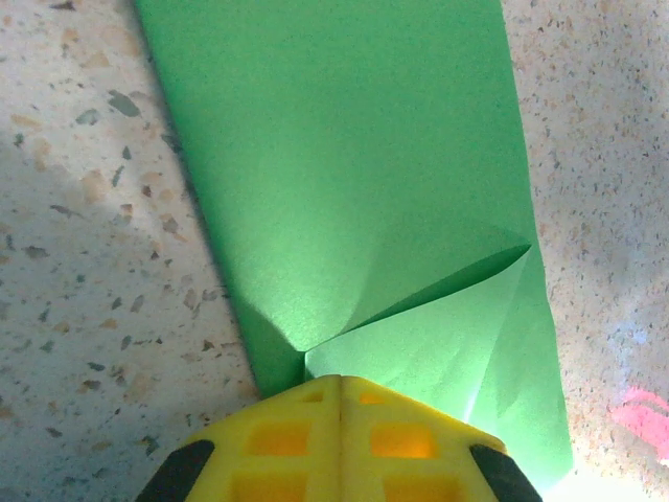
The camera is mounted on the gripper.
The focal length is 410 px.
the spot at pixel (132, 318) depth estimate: 7.2 cm.
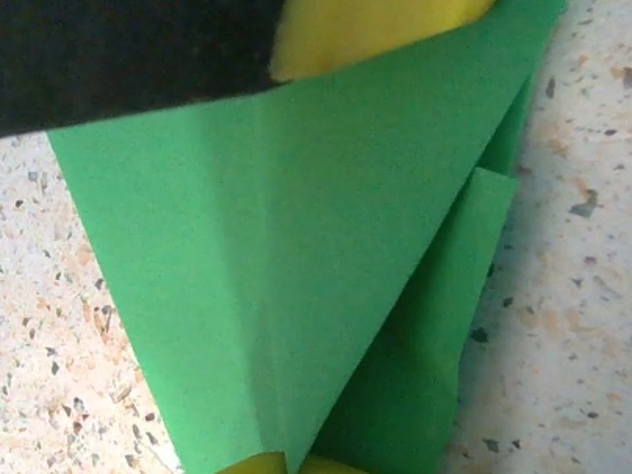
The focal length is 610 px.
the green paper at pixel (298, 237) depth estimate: 9.2 cm.
